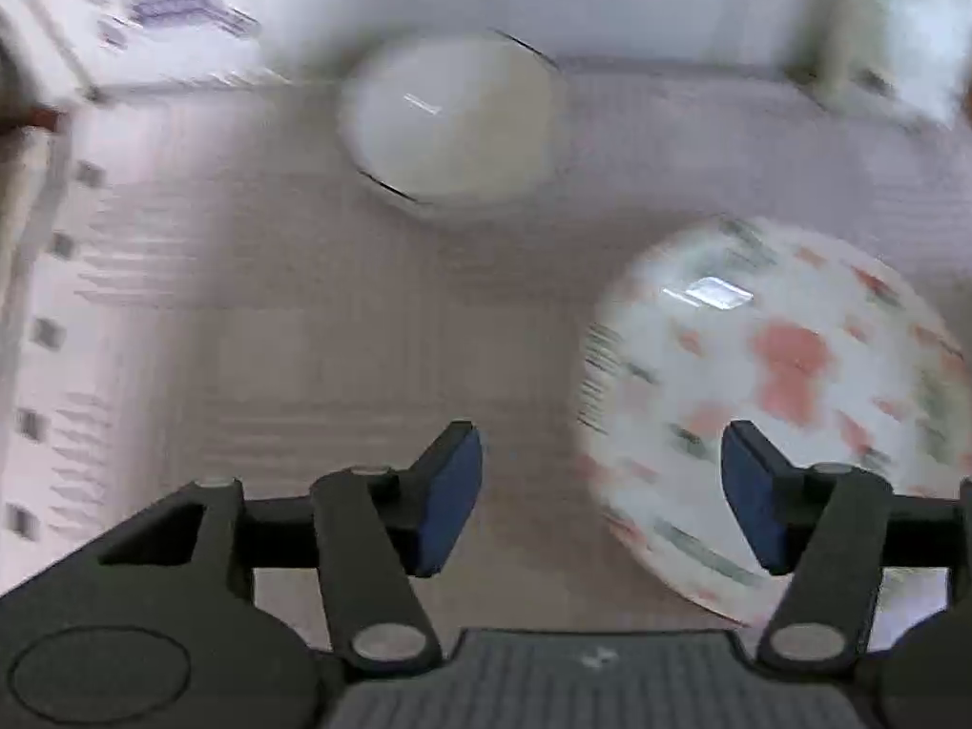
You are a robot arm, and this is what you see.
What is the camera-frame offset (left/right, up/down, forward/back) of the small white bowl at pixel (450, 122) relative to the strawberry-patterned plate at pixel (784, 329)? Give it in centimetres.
18.4 cm left; 11.8 cm up; 4.2 cm forward

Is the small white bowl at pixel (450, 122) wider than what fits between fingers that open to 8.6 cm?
Yes

